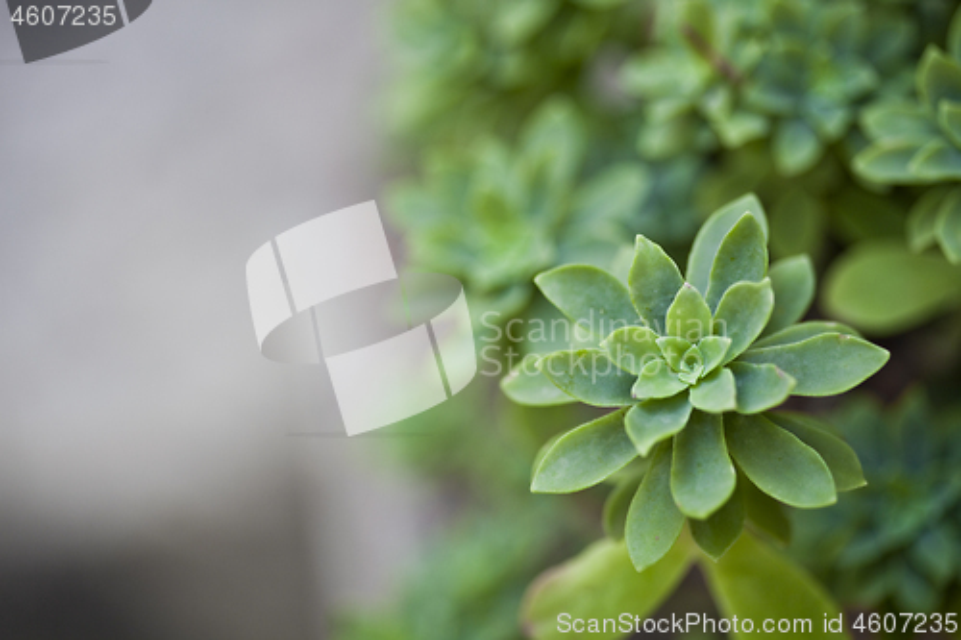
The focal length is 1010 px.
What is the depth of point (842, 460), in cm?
19.6
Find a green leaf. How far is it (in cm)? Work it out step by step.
Pixel: (823, 362)
Opposite edges: (740, 360), (885, 362)
Size in pixels = √((885 − 740)² + (362 − 360)²) = 145 px
Actual size ≈ 2.6 cm
Depth = focal length × actual size ÷ size in pixels = 1010 × 2.6 ÷ 145 = 18.1 cm
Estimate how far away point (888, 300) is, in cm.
26.6
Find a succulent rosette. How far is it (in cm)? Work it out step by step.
Pixel: (698, 389)
Opposite edges: (606, 523), (794, 258)
Size in pixels = √((794 − 606)² + (523 − 258)²) = 325 px
Actual size ≈ 6.2 cm
Depth = focal length × actual size ÷ size in pixels = 1010 × 6.2 ÷ 325 = 19.3 cm
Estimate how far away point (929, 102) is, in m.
0.235
